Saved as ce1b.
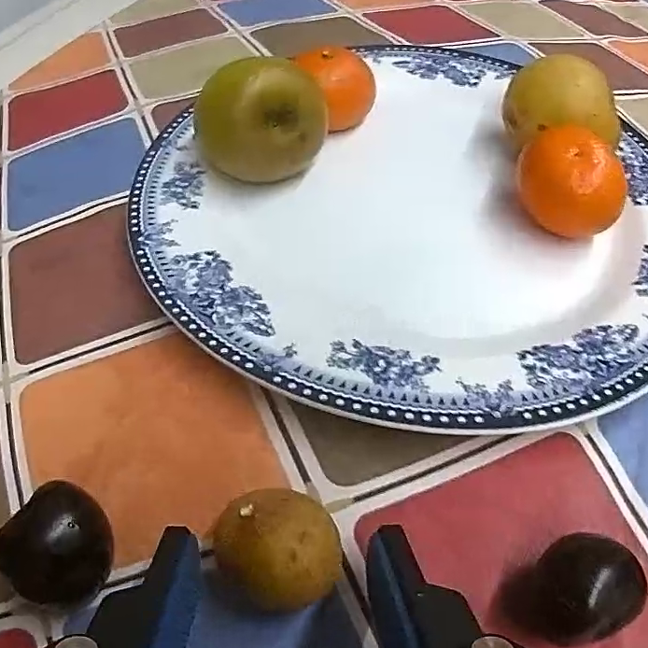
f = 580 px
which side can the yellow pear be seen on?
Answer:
right
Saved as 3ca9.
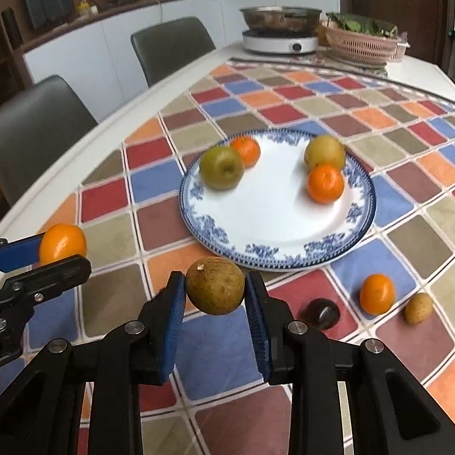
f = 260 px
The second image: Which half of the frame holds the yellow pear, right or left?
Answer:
right
